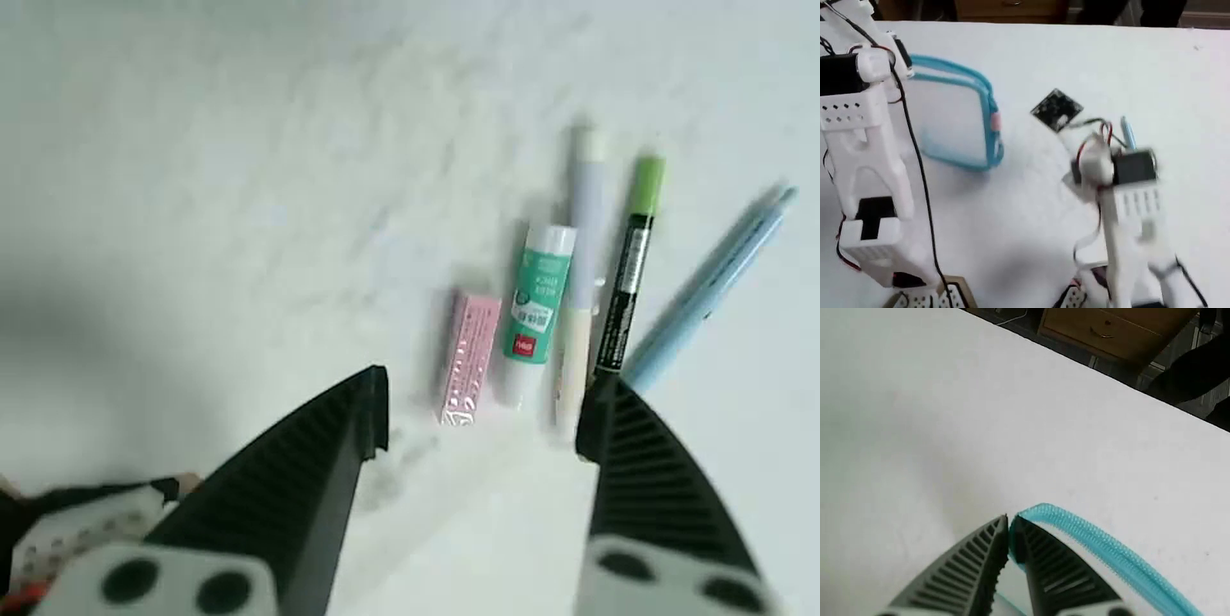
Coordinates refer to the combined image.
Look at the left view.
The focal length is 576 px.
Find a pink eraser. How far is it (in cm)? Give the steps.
Pixel: (468, 357)
Edge pixels: (456, 424), (479, 296)
Apparent size = √((479 - 456)² + (424 - 296)²) = 130 px
Physical size ≈ 6.1 cm
Depth = focal length · physical size / apparent size = 576 · 6.1 / 130 = 27.0 cm
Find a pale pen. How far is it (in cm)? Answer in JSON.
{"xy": [584, 244], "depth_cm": 25.8}
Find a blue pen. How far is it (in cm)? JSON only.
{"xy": [711, 289], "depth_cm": 27.0}
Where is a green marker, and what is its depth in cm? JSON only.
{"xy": [630, 263], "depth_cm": 26.0}
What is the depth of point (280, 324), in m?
0.247
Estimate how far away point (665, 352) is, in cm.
27.2
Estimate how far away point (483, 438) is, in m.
0.269
